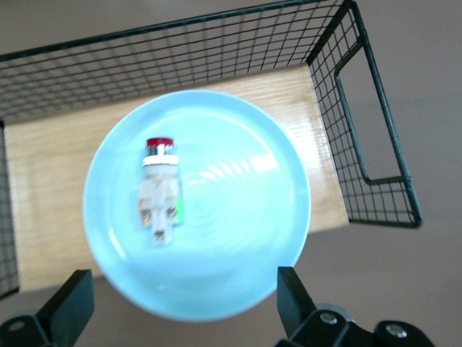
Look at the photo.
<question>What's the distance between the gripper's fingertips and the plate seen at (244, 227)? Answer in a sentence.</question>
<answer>Measured from the fingertips, the plate seen at (244, 227) is 4.7 inches away.</answer>
